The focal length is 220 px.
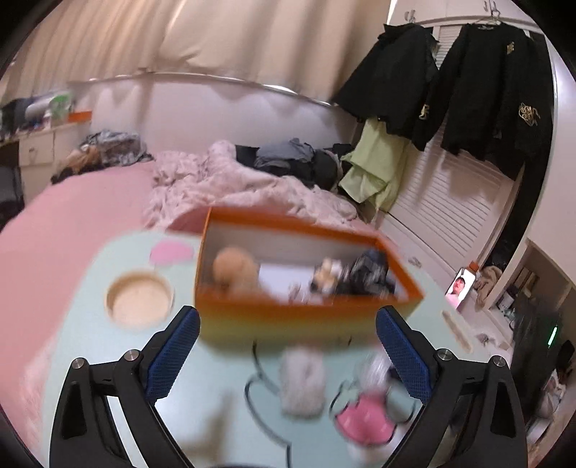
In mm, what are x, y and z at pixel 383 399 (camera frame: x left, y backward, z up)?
(-96, -166, -153)

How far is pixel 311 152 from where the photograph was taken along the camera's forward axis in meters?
1.169

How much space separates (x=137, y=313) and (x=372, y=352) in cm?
25.6

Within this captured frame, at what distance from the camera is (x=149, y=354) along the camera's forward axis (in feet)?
0.212

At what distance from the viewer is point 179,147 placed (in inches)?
45.97

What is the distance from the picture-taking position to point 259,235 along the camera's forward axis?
273mm

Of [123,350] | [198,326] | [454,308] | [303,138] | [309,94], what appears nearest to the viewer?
[198,326]

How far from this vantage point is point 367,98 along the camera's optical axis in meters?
0.968

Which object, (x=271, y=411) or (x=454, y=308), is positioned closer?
(x=271, y=411)

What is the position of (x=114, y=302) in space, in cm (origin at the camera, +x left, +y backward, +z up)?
(18.7, -18.0, -6.2)

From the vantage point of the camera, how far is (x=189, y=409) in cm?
12.2

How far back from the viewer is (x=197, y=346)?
0.171m

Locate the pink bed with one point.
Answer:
(72, 223)

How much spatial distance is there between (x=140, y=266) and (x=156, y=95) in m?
1.321

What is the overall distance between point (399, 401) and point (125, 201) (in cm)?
96.0

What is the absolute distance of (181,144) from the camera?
1.163 metres

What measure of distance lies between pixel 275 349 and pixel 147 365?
0.500ft
